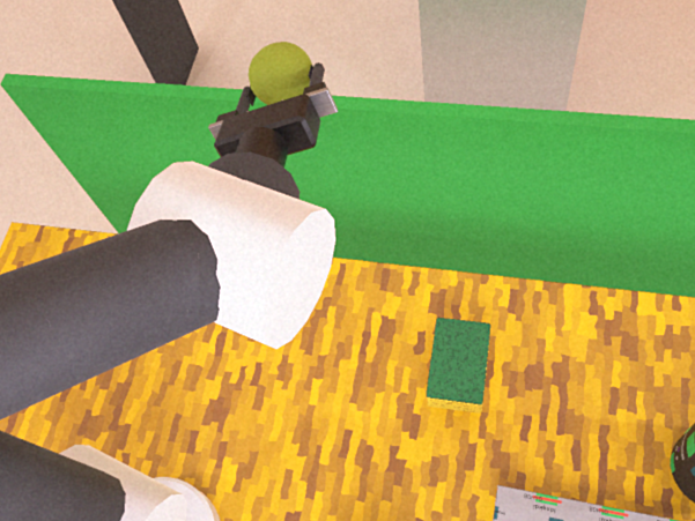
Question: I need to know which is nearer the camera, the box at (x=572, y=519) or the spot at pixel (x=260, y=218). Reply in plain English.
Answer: Should be the spot at pixel (x=260, y=218).

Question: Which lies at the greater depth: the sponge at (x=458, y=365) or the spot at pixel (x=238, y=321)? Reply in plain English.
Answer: The sponge at (x=458, y=365), I'd say.

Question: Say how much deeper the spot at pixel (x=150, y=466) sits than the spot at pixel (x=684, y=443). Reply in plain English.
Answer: 4.9 inches behind.

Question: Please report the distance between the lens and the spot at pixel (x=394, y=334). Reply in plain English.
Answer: The camera is 37.2 inches from the spot at pixel (x=394, y=334).

